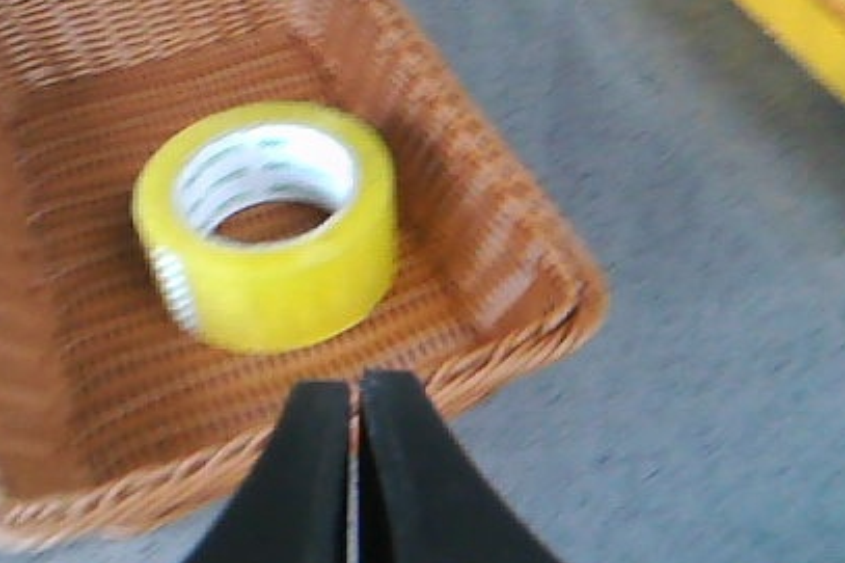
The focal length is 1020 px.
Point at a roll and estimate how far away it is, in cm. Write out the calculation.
Pixel: (277, 296)
Edges: (135, 227), (395, 227)
Apparent span = 395 - 135 = 260 px
Physical span ≈ 10.8 cm
Depth = focal length × physical span / apparent span = 1020 × 10.8 / 260 = 42.4 cm
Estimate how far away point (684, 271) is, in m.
0.47
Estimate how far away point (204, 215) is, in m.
0.45
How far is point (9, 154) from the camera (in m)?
0.53
